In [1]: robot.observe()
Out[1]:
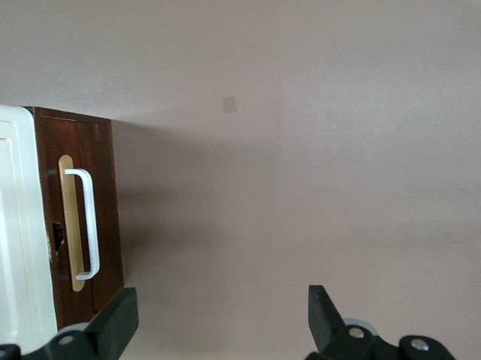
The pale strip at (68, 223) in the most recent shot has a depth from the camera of 42 cm.
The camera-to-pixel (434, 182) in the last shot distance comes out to 57 cm.
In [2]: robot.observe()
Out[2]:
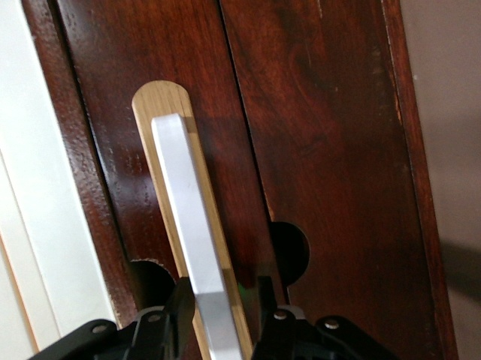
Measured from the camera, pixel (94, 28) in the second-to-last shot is 54 cm away.
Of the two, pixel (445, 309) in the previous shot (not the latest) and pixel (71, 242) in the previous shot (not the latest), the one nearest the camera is pixel (71, 242) in the previous shot (not the latest).
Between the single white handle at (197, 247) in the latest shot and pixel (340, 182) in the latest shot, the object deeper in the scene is pixel (340, 182) in the latest shot.
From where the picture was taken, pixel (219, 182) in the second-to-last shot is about 58 cm away.
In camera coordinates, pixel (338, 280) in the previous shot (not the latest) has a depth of 60 cm.
